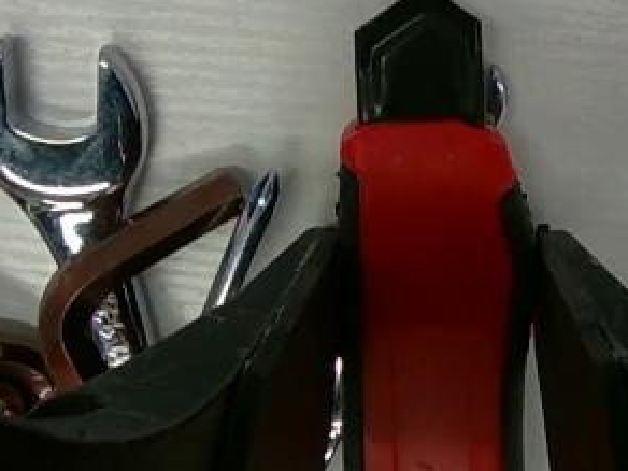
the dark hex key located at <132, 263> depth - 14.7 centimeters
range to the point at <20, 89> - 14.8 centimeters
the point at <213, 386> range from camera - 8.4 centimeters
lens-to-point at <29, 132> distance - 14.9 centimeters
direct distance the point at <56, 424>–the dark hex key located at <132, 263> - 7.8 centimeters
